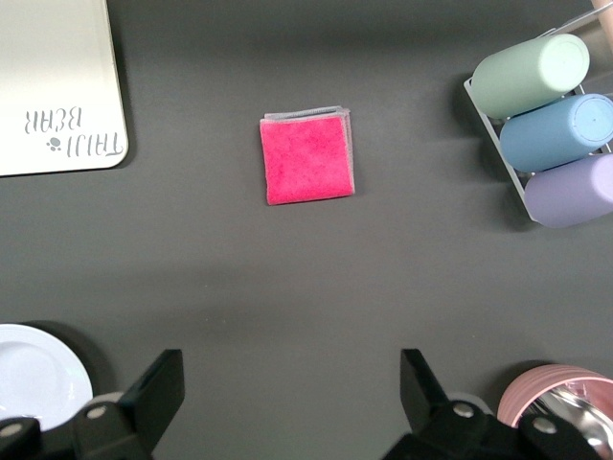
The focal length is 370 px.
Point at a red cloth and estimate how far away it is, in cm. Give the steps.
Pixel: (307, 150)
Edge pixels: (265, 161), (350, 152)
Span in the image = √((350 − 265)² + (161 − 152)²) = 85 px
Real span ≈ 11.8 cm
Distance = focal length × real span / span in the image = 370 × 11.8 / 85 = 51.4 cm
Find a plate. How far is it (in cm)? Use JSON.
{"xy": [45, 385], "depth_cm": 57.5}
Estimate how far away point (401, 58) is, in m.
0.499
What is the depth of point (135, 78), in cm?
50.5
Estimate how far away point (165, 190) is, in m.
0.531
